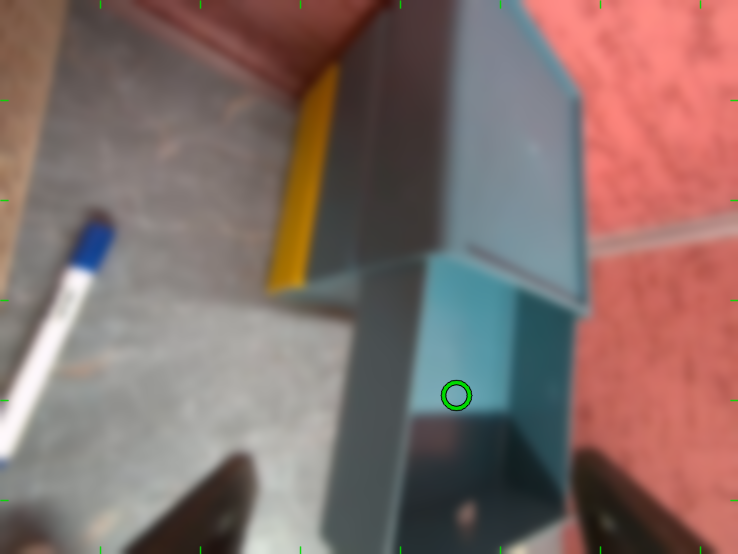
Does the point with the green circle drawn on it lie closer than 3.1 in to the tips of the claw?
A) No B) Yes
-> A)
